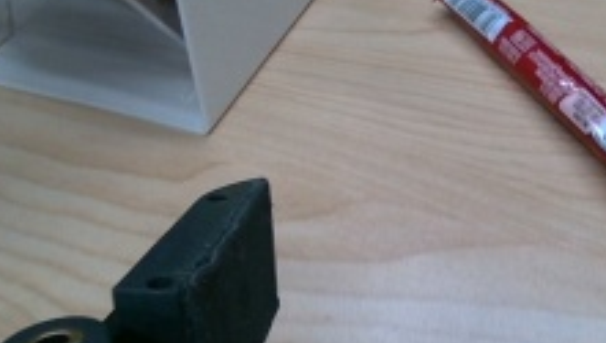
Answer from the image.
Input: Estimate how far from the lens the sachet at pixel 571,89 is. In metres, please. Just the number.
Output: 0.195
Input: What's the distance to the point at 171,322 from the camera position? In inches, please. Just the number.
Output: 2.8
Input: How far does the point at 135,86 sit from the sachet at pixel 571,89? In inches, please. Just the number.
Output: 6.6
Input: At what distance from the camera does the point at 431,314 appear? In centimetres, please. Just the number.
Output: 16.3
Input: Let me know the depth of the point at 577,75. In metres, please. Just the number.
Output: 0.199
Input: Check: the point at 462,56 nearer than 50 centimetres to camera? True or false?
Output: True
